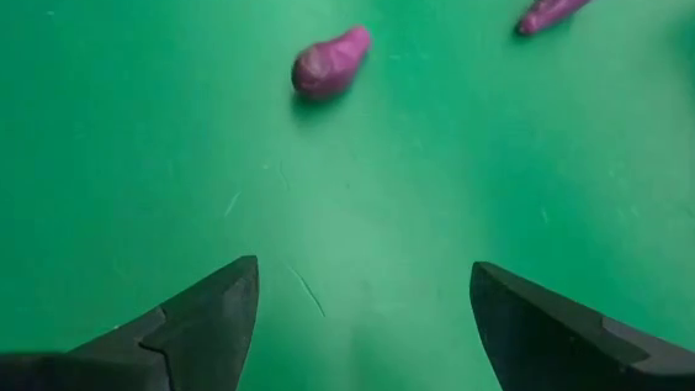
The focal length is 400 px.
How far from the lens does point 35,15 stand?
0.674 feet

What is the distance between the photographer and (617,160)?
22.5 cm

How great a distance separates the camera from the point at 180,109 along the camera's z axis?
199 millimetres

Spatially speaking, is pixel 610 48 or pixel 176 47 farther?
pixel 610 48

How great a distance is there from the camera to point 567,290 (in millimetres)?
195

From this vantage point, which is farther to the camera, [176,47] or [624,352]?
[176,47]

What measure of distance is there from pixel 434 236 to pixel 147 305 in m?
0.134

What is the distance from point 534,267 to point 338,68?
0.136 meters

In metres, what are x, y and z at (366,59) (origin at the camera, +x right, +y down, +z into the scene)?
(0.010, -0.075, 0.225)

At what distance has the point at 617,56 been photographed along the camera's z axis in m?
0.252

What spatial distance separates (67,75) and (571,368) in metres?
0.239

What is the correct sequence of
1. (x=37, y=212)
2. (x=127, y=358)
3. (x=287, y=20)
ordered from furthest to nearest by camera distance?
(x=287, y=20) > (x=37, y=212) > (x=127, y=358)

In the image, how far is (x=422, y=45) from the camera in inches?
9.21

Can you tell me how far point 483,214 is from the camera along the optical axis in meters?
0.203

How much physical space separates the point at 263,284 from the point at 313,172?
0.059 meters

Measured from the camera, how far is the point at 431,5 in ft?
0.804

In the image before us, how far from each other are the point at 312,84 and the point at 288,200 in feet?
0.187

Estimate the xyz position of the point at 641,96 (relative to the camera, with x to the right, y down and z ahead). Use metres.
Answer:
(0.174, -0.058, 0.243)

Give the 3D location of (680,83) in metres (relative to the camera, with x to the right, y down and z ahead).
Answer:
(0.202, -0.068, 0.251)

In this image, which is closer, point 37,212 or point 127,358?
point 127,358

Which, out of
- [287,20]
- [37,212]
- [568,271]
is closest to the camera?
[37,212]

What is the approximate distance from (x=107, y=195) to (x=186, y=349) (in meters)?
0.147

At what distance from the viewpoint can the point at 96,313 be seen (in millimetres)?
162
